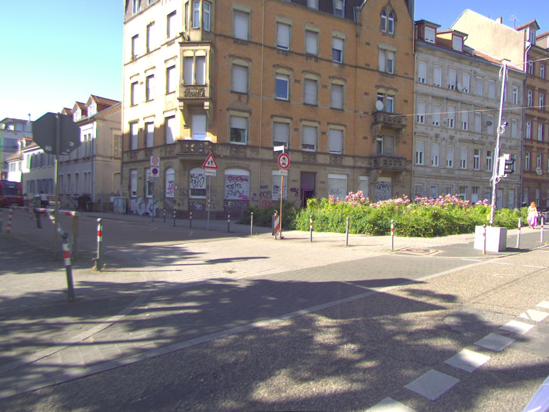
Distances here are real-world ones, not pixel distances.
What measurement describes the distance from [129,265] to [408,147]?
2594 centimetres

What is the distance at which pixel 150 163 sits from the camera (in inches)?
824

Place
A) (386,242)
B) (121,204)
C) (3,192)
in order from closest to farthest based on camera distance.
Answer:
(386,242)
(121,204)
(3,192)

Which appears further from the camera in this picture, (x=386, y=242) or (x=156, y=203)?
(x=156, y=203)

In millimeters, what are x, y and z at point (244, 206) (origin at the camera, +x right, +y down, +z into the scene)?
(-2019, 1, 23305)

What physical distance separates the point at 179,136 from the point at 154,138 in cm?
337

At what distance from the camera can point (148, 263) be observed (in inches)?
315

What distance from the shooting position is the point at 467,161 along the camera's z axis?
103 feet

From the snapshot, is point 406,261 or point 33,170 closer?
point 406,261

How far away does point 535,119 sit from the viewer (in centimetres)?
3493

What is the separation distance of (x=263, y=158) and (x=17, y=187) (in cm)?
3255

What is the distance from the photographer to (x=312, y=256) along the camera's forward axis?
9.14 meters

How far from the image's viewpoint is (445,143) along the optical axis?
30096mm

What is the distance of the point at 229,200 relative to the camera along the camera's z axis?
22.9m

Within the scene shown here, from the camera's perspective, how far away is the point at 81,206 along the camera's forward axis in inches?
1254

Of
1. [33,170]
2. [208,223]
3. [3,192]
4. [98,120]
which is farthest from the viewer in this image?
[33,170]

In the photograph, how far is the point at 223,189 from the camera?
22662 millimetres

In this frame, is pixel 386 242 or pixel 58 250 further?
pixel 386 242

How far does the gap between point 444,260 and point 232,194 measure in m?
16.3

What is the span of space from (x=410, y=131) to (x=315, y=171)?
9730mm

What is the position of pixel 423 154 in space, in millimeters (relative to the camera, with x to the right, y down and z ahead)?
(13209, -4397, 29452)

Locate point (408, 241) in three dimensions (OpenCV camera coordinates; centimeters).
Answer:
(490, 125, 1220)

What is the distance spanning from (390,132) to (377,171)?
12.3 feet
